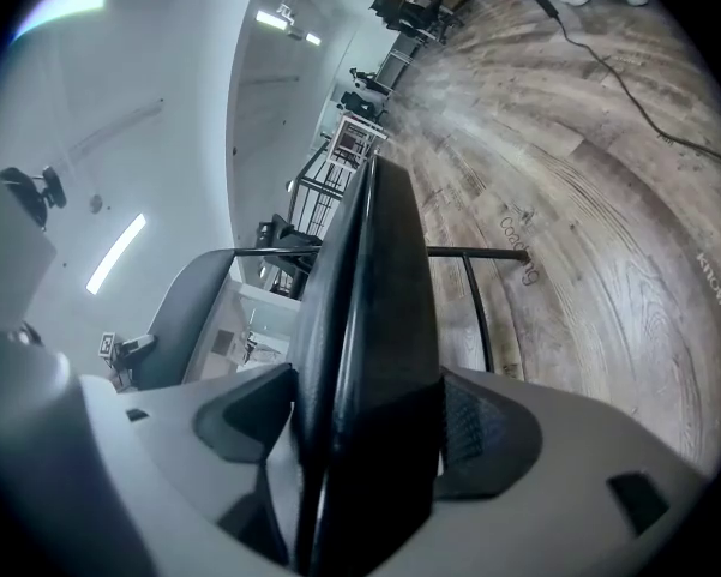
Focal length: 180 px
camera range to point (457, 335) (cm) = 47
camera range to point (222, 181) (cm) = 241
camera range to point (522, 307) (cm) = 33
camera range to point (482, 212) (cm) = 49
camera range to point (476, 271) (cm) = 47
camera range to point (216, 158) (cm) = 203
